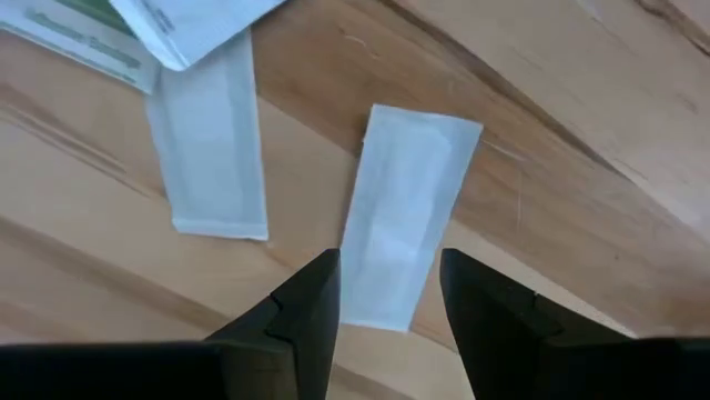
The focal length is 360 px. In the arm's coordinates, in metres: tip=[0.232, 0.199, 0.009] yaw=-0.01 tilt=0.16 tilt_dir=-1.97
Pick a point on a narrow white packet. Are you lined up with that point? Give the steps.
Narrow white packet: at (402, 217)
Where the gripper would land: (394, 208)
Error right in the image ≈ 0.003 m
Error up in the image ≈ -0.004 m
Image right, in the arm's axes = (cos(yaw), sin(yaw)) = (cos(-0.01), sin(-0.01)) = (1.000, -0.010)
Image up, in the arm's axes = (-sin(yaw), cos(yaw)) = (0.010, 1.000)
Move = error right × image right + error up × image up = 0.003 × (1.000, -0.010) + (-0.004) × (0.010, 1.000) = (0.003, -0.004) m
Target = tip + move = (0.232, 0.199) + (0.003, -0.004) = (0.235, 0.195) m
Length of the move = √(0.003² + (-0.004)²) = 0.005 m
Lined up (within 0.02 m)? 0.005 < 0.02, so yes
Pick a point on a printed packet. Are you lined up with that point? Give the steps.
Printed packet: at (182, 27)
Where the gripper would land: (394, 208)
Error right in the image ≈ -0.063 m
Error up in the image ≈ 0.062 m
Image right, in the arm's axes = (cos(yaw), sin(yaw)) = (cos(-0.01), sin(-0.01)) = (1.000, -0.010)
Image up, in the arm's axes = (-sin(yaw), cos(yaw)) = (0.010, 1.000)
Move = error right × image right + error up × image up = -0.063 × (1.000, -0.010) + 0.062 × (0.010, 1.000) = (-0.062, 0.063) m
Target = tip + move = (0.232, 0.199) + (-0.062, 0.063) = (0.170, 0.262) m
Length of the move = √((-0.062)² + 0.063²) = 0.088 m
Lined up (within 0.02 m)? 0.088 ≥ 0.02, so no
